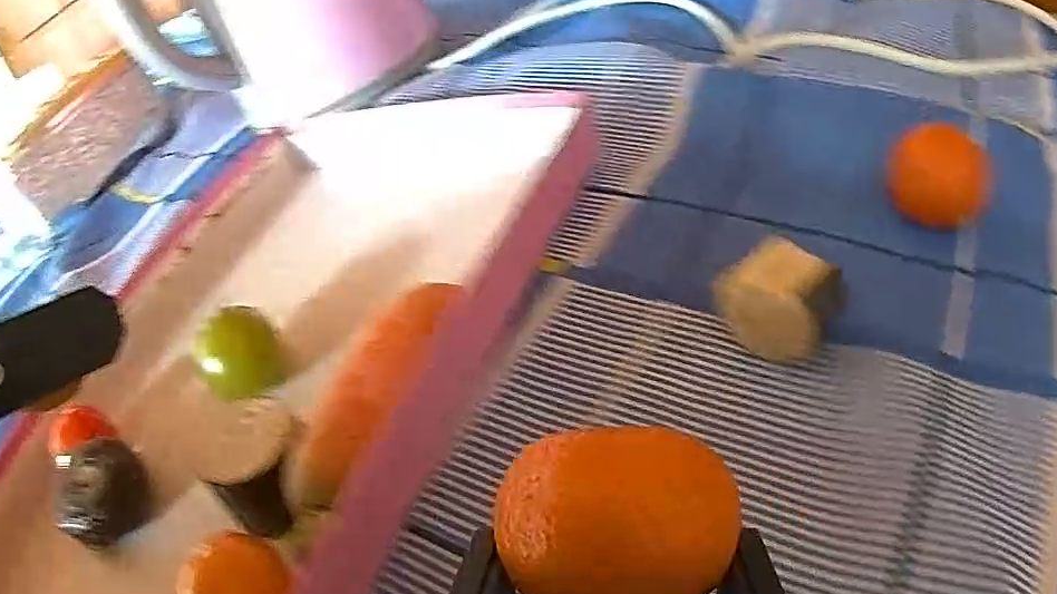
Moving straight at a fixed speed, which of the cut stub or the mandarin seen at (618, 524) would take the camera fewer seconds to touch?
=> the mandarin
If the wrist camera rolled 180 degrees about its lens axis, on which side of the cut stub would the mandarin seen at (618, 524) appear, left or right?
=> right
Scanning the photo from top to bottom, which of the cut stub or the mandarin seen at (618, 524) would you reach first?
=> the cut stub
For someone standing opposite the camera and facing it, is the mandarin seen at (618, 524) to their left or right of the cut stub?
=> right
Working up from the photo's lower edge, would the mandarin seen at (618, 524) be met later than the cut stub?
=> no
